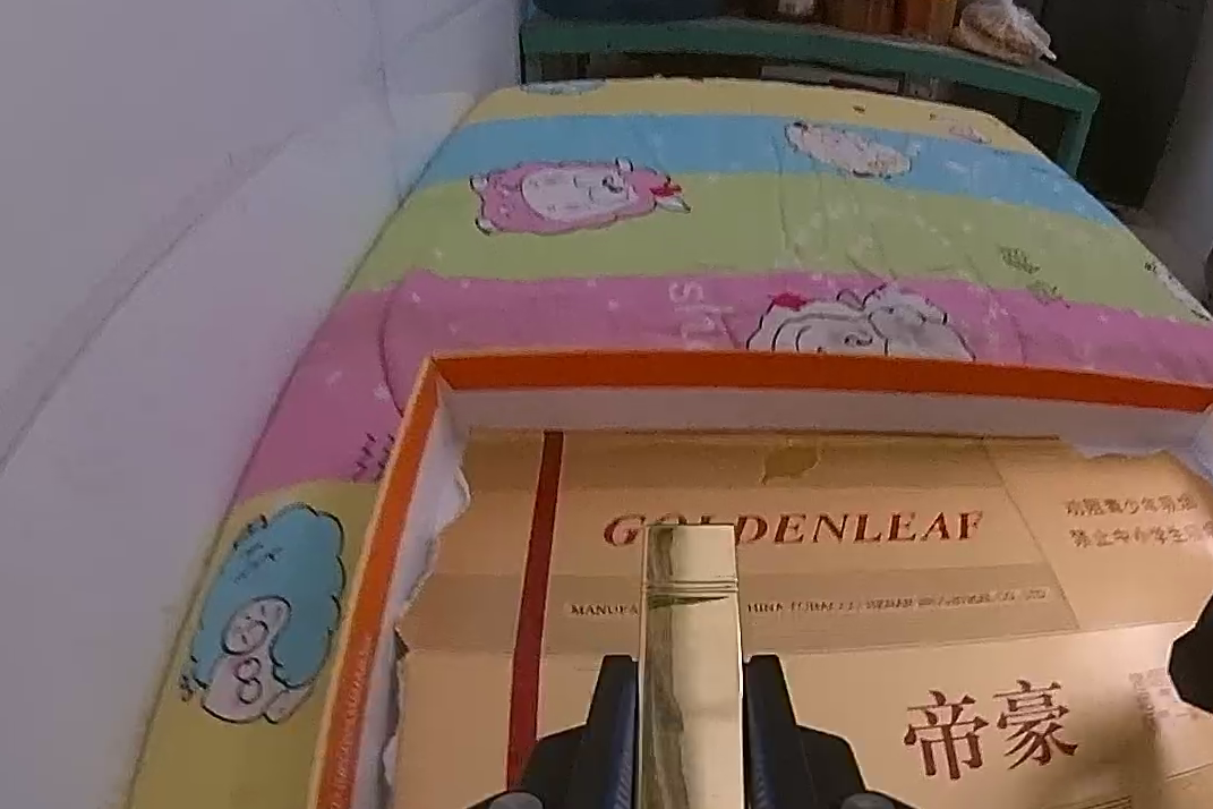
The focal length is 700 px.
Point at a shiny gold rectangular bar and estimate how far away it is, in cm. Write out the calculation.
Pixel: (689, 681)
Edge pixels: (641, 683), (742, 683)
Apparent size = 742 - 641 = 101 px
Actual size ≈ 1.7 cm
Distance = focal length * actual size / apparent size = 700 * 1.7 / 101 = 11.8 cm
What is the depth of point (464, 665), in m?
0.159
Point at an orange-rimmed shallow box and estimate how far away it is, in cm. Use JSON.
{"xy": [817, 375], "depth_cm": 21.3}
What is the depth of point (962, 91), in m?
1.848
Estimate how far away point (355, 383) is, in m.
0.240
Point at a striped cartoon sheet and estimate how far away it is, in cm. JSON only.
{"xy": [760, 239], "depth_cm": 33.1}
